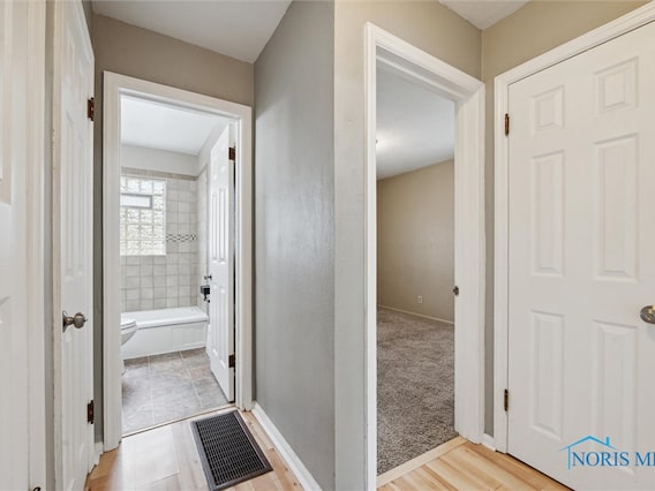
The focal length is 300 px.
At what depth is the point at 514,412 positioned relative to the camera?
65.5 inches

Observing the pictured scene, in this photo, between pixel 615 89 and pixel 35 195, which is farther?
pixel 615 89

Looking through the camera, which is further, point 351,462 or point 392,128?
point 392,128

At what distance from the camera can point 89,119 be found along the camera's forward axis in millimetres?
1498

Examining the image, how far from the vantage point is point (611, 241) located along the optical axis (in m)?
1.35

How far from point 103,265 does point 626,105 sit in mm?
2671

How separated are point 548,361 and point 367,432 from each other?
999mm

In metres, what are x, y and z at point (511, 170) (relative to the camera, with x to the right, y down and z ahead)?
(1.02, -0.42, 1.68)

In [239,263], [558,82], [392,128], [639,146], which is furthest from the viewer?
[392,128]

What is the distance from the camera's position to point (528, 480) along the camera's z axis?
152cm

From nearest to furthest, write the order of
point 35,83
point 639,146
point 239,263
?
point 35,83, point 639,146, point 239,263

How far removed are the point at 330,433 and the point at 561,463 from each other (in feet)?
3.88

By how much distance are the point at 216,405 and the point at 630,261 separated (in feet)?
8.32

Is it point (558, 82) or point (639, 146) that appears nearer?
point (639, 146)

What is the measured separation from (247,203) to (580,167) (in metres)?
1.87

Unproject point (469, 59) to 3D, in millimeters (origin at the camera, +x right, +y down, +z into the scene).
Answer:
(830, -1092, 1774)

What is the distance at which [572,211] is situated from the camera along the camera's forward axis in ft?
4.79

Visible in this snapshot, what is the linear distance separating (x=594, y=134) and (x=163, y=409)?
301 cm

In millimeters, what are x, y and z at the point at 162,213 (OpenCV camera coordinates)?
(-2420, -462, 4291)

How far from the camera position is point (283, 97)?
173 centimetres

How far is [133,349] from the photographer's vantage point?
307 cm

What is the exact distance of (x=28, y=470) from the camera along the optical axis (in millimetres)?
767

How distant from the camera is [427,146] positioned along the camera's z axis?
4217 millimetres
